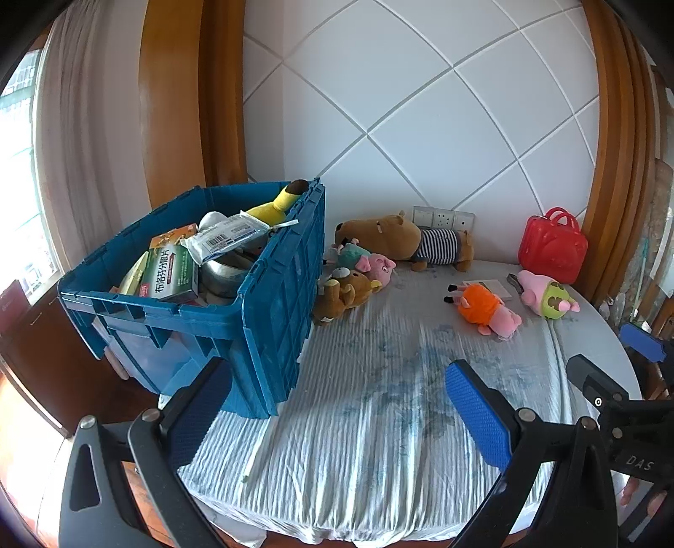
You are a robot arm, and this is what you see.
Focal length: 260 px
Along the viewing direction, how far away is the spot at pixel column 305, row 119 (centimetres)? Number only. 76.3
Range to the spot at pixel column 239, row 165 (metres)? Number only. 0.781
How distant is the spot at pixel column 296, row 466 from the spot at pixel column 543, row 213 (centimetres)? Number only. 121.9
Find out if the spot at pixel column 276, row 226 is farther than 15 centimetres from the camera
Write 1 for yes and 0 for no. 1
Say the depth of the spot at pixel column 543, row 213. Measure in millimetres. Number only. 815
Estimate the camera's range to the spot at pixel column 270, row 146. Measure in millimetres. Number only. 825
